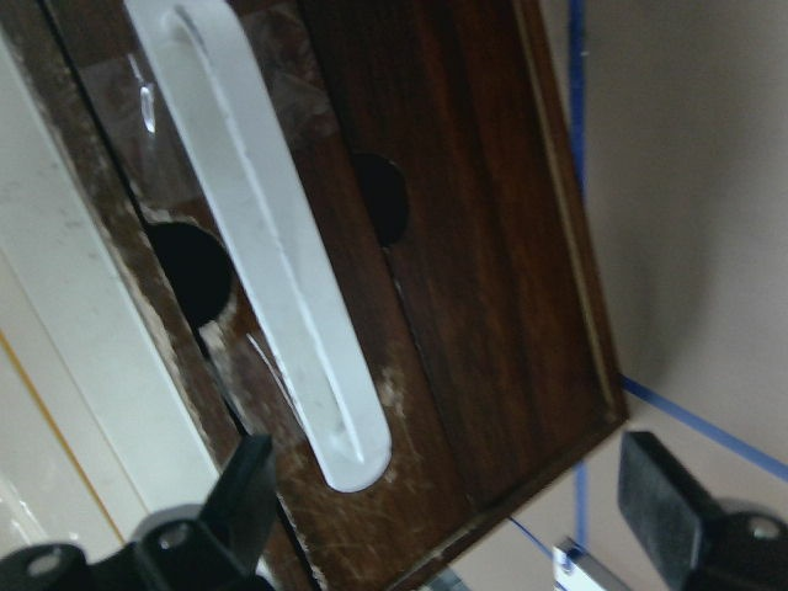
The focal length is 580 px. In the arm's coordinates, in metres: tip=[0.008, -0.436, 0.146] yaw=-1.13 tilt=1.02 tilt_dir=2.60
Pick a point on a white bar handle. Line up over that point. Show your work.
White bar handle: at (192, 40)
Where the gripper would land: (750, 239)
Error right in the picture ≈ -0.104 m
Error up in the picture ≈ 0.084 m
Picture right, in the arm's axes = (cos(yaw), sin(yaw)) = (cos(-1.13), sin(-1.13)) = (0.427, -0.904)
Picture up, in the arm's axes = (-sin(yaw), cos(yaw)) = (0.904, 0.427)
Move = error right × picture right + error up × picture up = -0.104 × (0.427, -0.904) + 0.084 × (0.904, 0.427) = (0.032, 0.130) m
Goal = tip + move = (0.008, -0.436) + (0.032, 0.130) = (0.040, -0.306) m
Length of the move = √(0.032² + 0.130²) = 0.134 m
Lined up before the move (within 0.02 m)? 0.134 ≥ 0.02, so no
